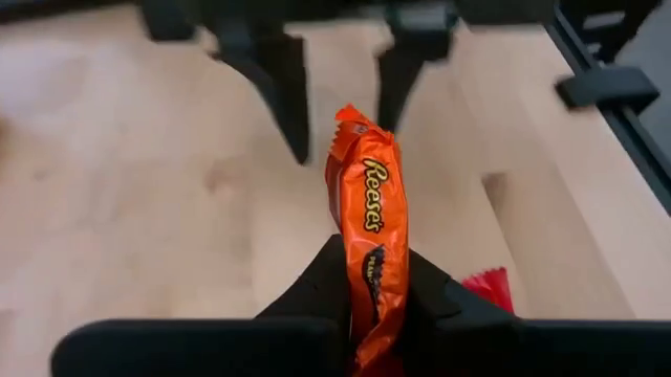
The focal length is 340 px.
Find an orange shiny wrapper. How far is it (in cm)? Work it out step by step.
Location: (364, 176)
Endpoints: (345, 243), (407, 235)
Apparent span = √((407 − 345)² + (243 − 235)²) = 63 px
Actual span ≈ 1.4 cm
Depth = focal length × actual span ÷ apparent span = 340 × 1.4 ÷ 63 = 7.6 cm
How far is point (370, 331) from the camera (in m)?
0.07
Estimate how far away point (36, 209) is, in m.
0.23
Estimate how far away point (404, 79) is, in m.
0.15
